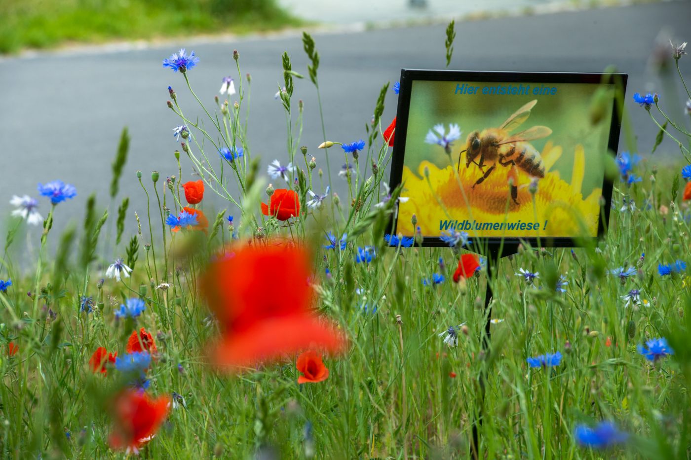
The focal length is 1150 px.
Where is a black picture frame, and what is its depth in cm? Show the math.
Position in the image: (506, 79)
Opposite edges: (396, 132), (616, 153)
Size in the image = √((616 - 396)² + (153 - 132)²) = 221 px
Actual size ≈ 31.0 cm
Distance from the camera = focal length · actual size / size in the image = 1150 · 31.0 / 221 = 161.3 cm
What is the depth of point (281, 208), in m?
1.694
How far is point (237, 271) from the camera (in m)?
0.973
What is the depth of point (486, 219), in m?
1.637
